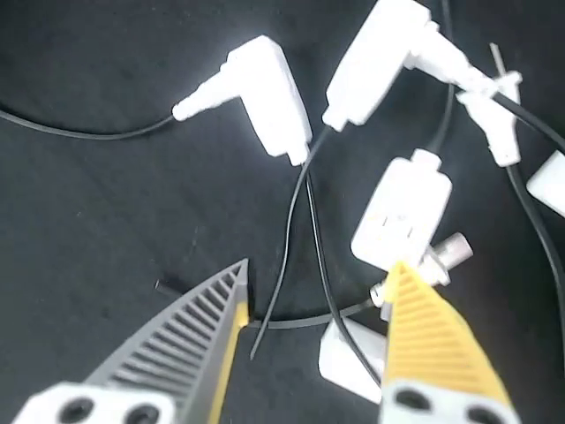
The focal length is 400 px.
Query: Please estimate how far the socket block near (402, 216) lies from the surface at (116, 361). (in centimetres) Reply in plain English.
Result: About 13.2 cm apart.
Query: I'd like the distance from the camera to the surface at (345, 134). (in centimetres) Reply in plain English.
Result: Its depth is about 19.2 cm.
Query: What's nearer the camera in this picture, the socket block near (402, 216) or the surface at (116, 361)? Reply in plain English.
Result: It's the surface at (116, 361).
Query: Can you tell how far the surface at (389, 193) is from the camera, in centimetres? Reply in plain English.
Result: 17.7 cm or so.
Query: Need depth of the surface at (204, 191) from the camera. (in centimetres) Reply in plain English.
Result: Around 21.1 cm.
